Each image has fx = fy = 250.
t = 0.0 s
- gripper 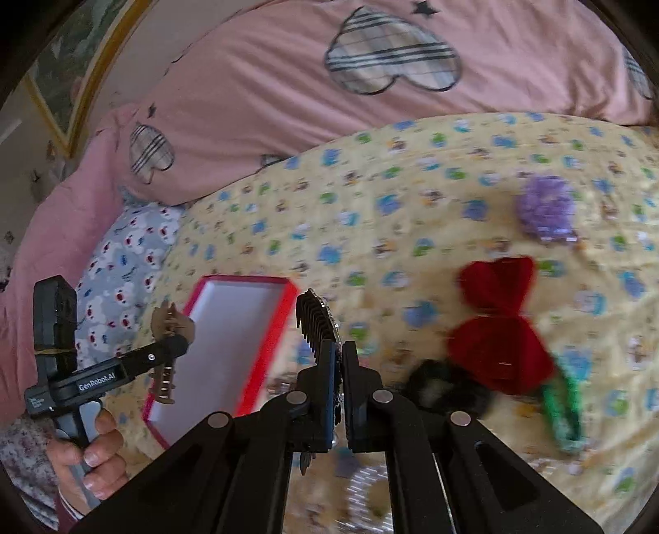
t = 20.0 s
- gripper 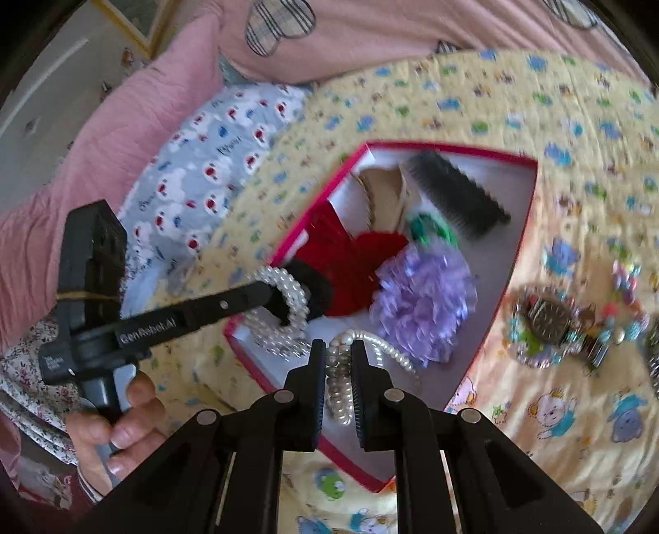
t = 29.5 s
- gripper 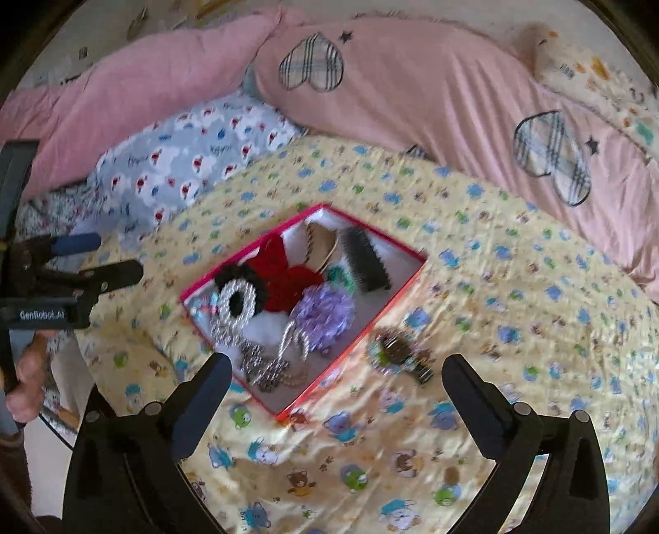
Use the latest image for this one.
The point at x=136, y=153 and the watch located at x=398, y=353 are 65 cm apart.
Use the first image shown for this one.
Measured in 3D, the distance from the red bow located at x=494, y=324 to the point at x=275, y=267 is 30 cm.
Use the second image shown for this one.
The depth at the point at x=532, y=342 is 13 cm.
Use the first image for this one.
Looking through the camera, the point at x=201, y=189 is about 53 cm away.
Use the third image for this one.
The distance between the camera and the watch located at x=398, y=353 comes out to 29 cm.
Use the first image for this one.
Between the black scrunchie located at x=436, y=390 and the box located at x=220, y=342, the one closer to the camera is the black scrunchie.
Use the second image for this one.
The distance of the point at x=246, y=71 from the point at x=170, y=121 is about 24 cm.
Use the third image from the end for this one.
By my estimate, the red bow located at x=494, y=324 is 17 cm from the camera.
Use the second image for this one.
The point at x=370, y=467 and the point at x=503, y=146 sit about 33 cm from each other.
